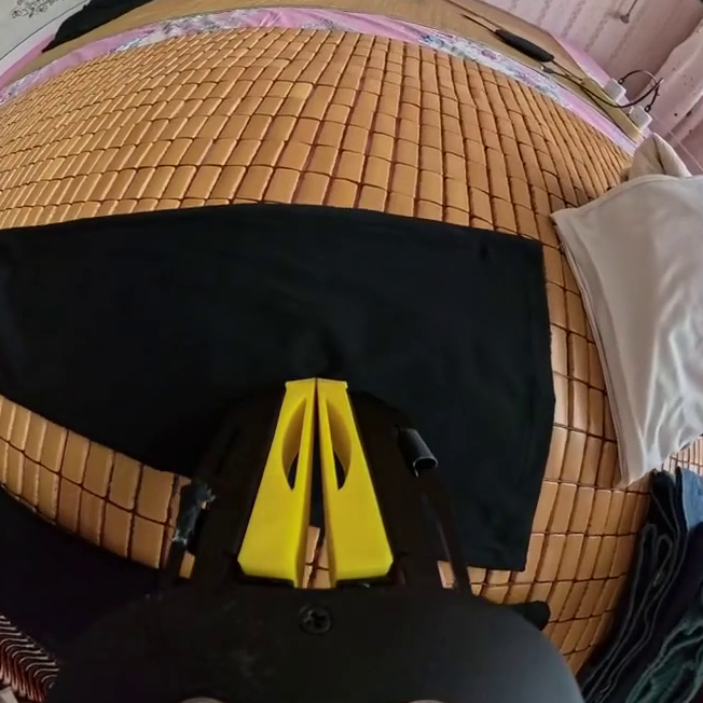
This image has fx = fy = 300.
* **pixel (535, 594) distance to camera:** 15.8 centimeters
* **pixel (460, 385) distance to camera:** 18.6 centimeters
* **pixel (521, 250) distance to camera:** 22.9 centimeters
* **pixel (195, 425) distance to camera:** 15.9 centimeters
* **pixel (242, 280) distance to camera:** 18.6 centimeters
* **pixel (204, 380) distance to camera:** 16.6 centimeters
